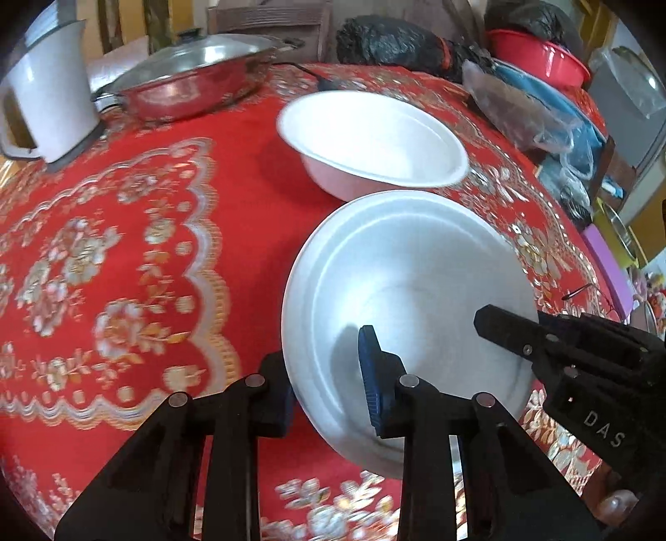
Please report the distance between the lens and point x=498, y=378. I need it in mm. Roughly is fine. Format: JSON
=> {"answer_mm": 108}
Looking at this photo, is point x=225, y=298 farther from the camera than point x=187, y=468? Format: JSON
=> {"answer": true}
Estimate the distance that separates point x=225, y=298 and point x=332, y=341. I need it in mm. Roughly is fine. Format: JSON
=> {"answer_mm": 76}
